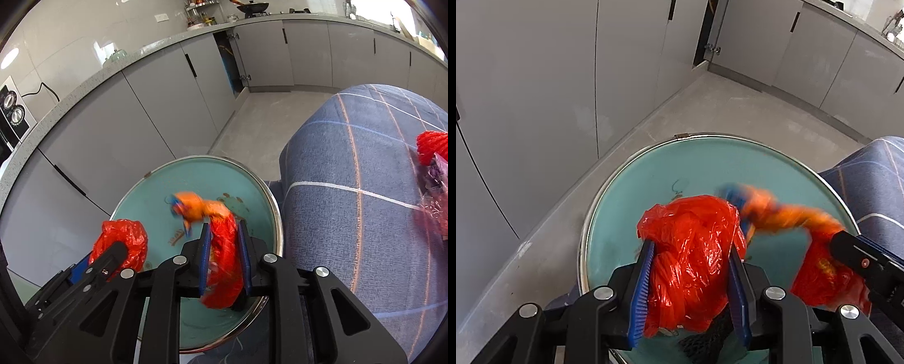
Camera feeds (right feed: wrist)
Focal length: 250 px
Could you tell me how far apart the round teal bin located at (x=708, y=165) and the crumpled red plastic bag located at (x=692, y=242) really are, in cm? 14.1 centimetres
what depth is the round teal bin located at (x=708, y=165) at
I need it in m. 0.237 metres
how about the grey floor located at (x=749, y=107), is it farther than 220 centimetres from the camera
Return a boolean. false
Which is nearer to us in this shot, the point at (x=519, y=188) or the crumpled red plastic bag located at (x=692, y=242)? the crumpled red plastic bag located at (x=692, y=242)
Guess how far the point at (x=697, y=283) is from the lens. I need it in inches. 3.9 inches
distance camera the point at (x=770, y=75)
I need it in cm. 152.8 centimetres
